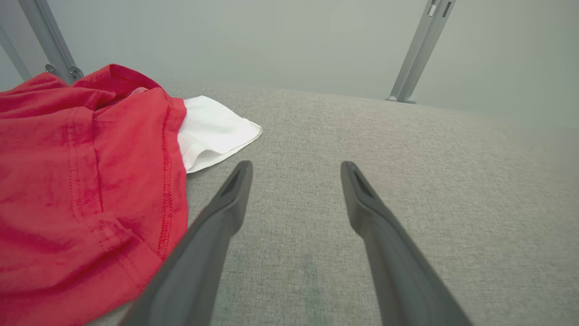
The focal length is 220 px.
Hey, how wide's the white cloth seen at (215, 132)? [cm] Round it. 7
